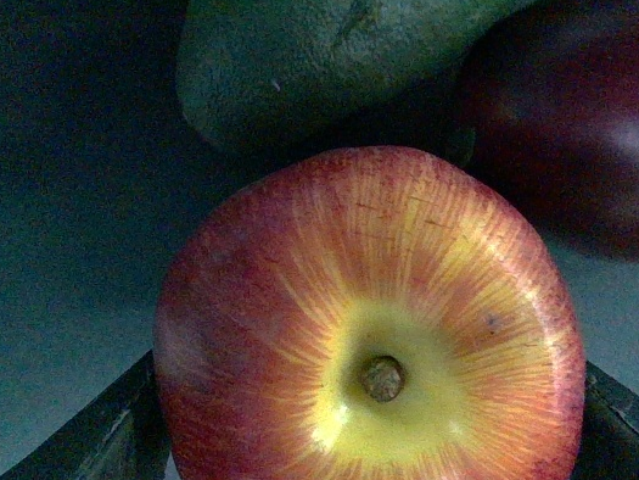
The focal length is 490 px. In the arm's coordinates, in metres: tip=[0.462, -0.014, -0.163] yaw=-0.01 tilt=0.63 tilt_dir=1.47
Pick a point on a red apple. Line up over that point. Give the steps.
Red apple: pixel (371, 353)
Going straight down, the gripper lands at: (360, 358)
Offset right in the image ≈ -0.003 m
Offset up in the image ≈ 0.004 m
Image right, in the arm's axes = (cos(yaw), sin(yaw)) = (cos(-0.01), sin(-0.01)) = (1.000, -0.010)
Image up, in the arm's axes = (-sin(yaw), cos(yaw)) = (0.010, 1.000)
Move = offset right × image right + offset up × image up = -0.003 × (1.000, -0.010) + 0.004 × (0.010, 1.000) = (-0.003, 0.004) m
Target = tip + move = (0.462, -0.014) + (-0.003, 0.004) = (0.459, -0.010) m
Distance to move = √((-0.003)² + 0.004²) = 0.005 m
Lined up to begin with (within 0.02 m)? 0.005 < 0.02, so yes
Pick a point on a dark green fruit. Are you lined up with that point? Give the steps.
Dark green fruit: pixel (335, 38)
Going straight down, the gripper lands at: (360, 358)
Offset right in the image ≈ -0.008 m
Offset up in the image ≈ 0.061 m
Image right, in the arm's axes = (cos(yaw), sin(yaw)) = (cos(-0.01), sin(-0.01)) = (1.000, -0.010)
Image up, in the arm's axes = (-sin(yaw), cos(yaw)) = (0.010, 1.000)
Move = offset right × image right + offset up × image up = -0.008 × (1.000, -0.010) + 0.061 × (0.010, 1.000) = (-0.007, 0.061) m
Target = tip + move = (0.462, -0.014) + (-0.007, 0.061) = (0.455, 0.047) m
Distance to move = √((-0.007)² + 0.061²) = 0.061 m
Lined up (within 0.02 m)? 0.061 ≥ 0.02, so no
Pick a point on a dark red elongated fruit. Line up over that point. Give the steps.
Dark red elongated fruit: pixel (597, 110)
Going straight down, the gripper lands at: (360, 358)
Offset right in the image ≈ 0.041 m
Offset up in the image ≈ 0.047 m
Image right, in the arm's axes = (cos(yaw), sin(yaw)) = (cos(-0.01), sin(-0.01)) = (1.000, -0.010)
Image up, in the arm's axes = (-sin(yaw), cos(yaw)) = (0.010, 1.000)
Move = offset right × image right + offset up × image up = 0.041 × (1.000, -0.010) + 0.047 × (0.010, 1.000) = (0.041, 0.047) m
Target = tip + move = (0.462, -0.014) + (0.041, 0.047) = (0.503, 0.033) m
Distance to move = √(0.041² + 0.047²) = 0.062 m
Lined up to begin with (within 0.02 m)? 0.062 ≥ 0.02, so no
